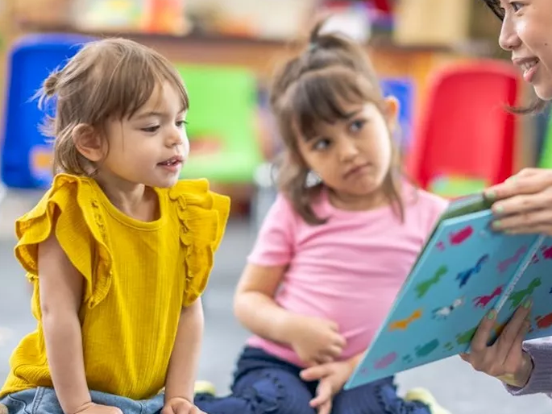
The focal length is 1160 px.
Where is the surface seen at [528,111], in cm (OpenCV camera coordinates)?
(30, -11, 137)

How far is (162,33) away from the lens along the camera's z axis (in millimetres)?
3235

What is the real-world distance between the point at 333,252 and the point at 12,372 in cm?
54

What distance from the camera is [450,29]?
4.08 metres

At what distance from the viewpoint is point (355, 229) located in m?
1.71

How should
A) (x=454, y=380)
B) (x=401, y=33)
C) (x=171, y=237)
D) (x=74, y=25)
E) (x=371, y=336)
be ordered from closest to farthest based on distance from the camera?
1. (x=171, y=237)
2. (x=371, y=336)
3. (x=454, y=380)
4. (x=74, y=25)
5. (x=401, y=33)

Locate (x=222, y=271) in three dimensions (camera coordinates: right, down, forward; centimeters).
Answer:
(-15, 17, 315)

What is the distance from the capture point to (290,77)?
1.76m

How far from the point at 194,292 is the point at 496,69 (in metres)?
1.51

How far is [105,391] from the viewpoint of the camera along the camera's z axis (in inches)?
52.2

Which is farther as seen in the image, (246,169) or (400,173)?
(246,169)

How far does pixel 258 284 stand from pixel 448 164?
108 cm

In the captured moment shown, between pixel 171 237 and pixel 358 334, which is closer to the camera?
pixel 171 237

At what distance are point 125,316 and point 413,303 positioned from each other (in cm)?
38

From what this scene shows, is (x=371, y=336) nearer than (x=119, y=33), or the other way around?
(x=371, y=336)

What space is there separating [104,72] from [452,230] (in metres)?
0.47

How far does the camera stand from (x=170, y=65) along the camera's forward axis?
4.36 ft

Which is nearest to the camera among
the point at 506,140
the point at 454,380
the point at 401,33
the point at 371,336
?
the point at 371,336

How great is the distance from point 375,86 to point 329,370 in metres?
0.43

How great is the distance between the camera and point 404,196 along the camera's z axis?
1.75 meters

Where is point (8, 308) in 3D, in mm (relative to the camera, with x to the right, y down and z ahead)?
(-582, 222, 2548)

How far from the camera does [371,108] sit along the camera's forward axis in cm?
170

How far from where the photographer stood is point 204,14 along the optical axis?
13.6 feet
